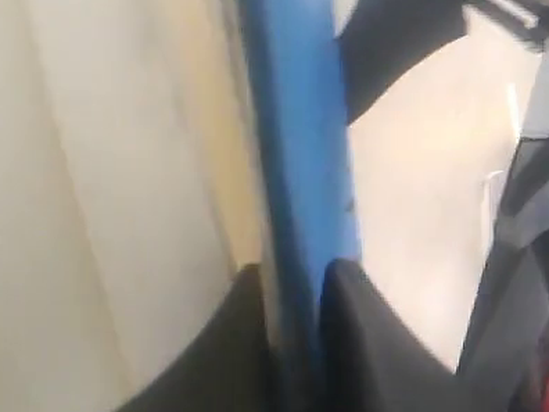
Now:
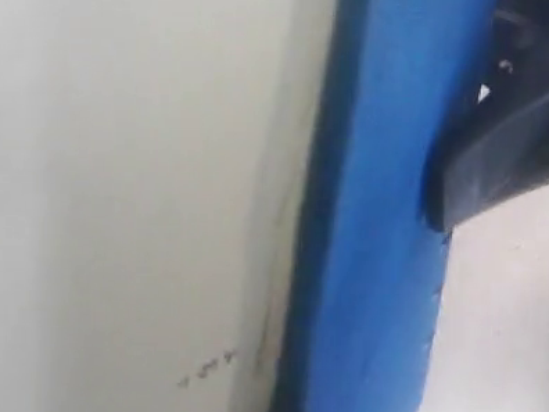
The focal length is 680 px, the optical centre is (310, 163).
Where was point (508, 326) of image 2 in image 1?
[445, 192]
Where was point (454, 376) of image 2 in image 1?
[401, 239]
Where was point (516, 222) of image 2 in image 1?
[458, 86]
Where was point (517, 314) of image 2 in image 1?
[452, 180]
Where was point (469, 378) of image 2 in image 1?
[413, 241]
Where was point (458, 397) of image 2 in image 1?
[403, 260]
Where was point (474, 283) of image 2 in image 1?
[423, 145]
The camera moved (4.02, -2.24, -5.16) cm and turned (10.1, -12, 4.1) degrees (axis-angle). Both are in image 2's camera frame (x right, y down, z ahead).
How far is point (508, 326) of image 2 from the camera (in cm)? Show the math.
Same point in image 1: (445, 192)
Lens distortion: small
With the camera's turn undone = (445, 192) rotated by (-10.1, 12, -4.1) degrees = (614, 305)
Parallax in x = 614 − 508 = 106 px
Pixels from centre = 614 − 310 = 304 px
Depth = (focal length × move right − pixels from centre × move ahead) / parallax = (680 × 4.02 − 304 × (-5.16)) / 106 = (2733.6 − (-1568.64)) / 106 = 4302.24 / 106 = 40.6 cm
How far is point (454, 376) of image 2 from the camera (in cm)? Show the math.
Same point in image 1: (401, 239)
Lens distortion: small
With the camera's turn undone = (401, 239) rotated by (-10.1, 12, -4.1) degrees = (569, 359)
Parallax in x = 569 − 454 = 115 px
Pixels from centre = 569 − 310 = 259 px
Depth = (focal length × move right − pixels from centre × move ahead) / parallax = (680 × 4.02 − 259 × (-5.16)) / 115 = (2733.6 − (-1336.44)) / 115 = 4070.04 / 115 = 35.4 cm
